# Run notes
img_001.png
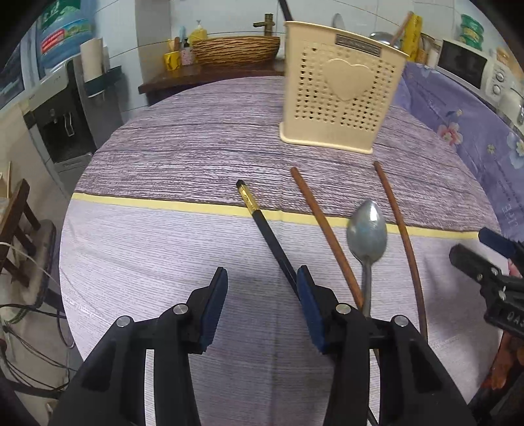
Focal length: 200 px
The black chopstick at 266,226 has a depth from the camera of six inches.
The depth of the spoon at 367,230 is six inches.
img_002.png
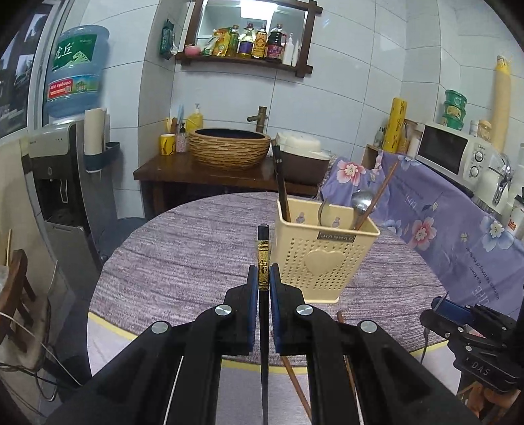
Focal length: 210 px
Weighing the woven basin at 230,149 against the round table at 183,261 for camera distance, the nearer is the round table.
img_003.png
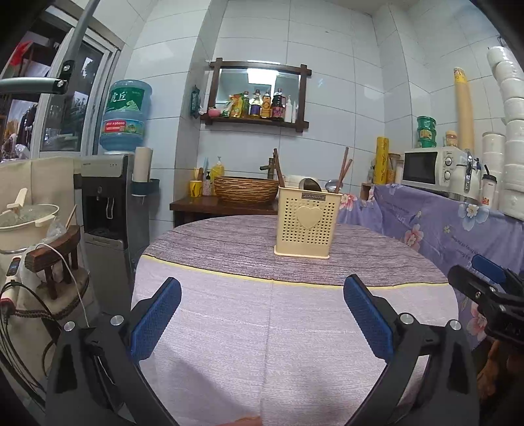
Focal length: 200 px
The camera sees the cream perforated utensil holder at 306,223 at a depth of seventeen inches.
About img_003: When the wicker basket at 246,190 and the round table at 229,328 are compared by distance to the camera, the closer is the round table.
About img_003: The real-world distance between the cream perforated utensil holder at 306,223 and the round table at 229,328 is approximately eleven inches.
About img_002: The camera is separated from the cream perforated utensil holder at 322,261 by eleven inches.
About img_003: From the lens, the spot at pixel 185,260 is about fifteen inches away.
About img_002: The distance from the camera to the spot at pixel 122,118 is twenty-six inches.
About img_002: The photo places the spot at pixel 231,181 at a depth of thirty-one inches.
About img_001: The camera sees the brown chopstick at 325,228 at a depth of six inches.
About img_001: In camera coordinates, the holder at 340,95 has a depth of seven inches.
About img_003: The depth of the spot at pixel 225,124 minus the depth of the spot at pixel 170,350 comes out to forty-six inches.
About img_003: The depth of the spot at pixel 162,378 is five inches.
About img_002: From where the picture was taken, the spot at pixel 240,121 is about forty-four inches away.
